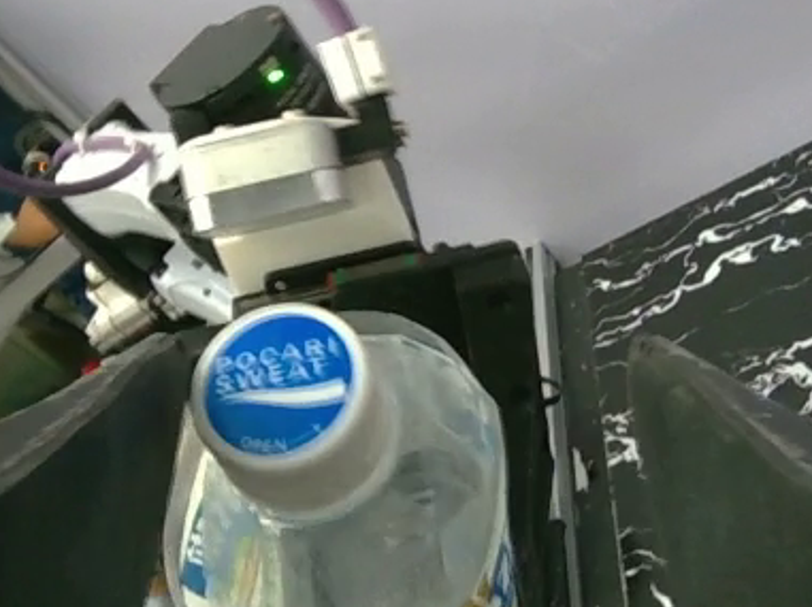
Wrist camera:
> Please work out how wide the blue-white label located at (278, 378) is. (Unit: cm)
Approximately 2.4 cm.
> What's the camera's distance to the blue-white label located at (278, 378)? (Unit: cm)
Looks like 13.2 cm.
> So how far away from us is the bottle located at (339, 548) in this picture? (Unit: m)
The camera is 0.143 m from the bottle located at (339, 548).
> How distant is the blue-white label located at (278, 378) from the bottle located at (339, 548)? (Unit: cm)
My estimate is 3.5 cm.
